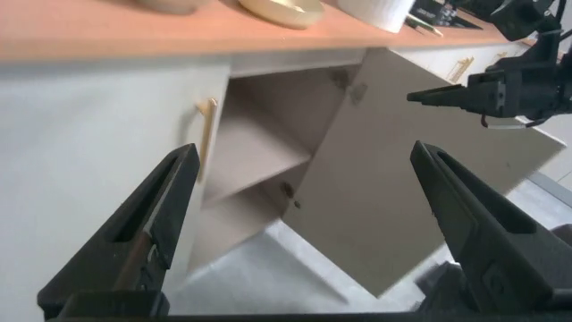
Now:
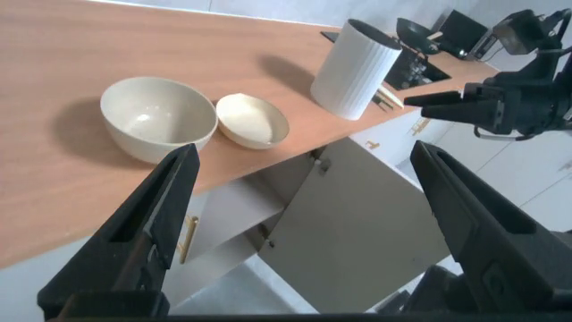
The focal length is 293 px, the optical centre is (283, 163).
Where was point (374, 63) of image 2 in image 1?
out of view
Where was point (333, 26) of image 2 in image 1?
out of view
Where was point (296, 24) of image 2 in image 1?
out of view
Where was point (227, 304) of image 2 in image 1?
[250, 275]
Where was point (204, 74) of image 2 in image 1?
out of view
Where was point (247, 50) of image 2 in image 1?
out of view
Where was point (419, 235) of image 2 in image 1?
[480, 159]
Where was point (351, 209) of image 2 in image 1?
[392, 142]
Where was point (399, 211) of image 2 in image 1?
[453, 132]
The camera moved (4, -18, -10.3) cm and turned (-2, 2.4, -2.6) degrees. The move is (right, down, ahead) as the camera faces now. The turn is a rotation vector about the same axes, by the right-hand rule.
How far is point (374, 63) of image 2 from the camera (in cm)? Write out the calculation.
Same point in image 1: out of view, so can't triangulate
Estimated depth ≈ 61.5 cm
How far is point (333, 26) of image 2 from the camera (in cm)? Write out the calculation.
Same point in image 1: out of view, so can't triangulate
Estimated depth ≈ 137.5 cm
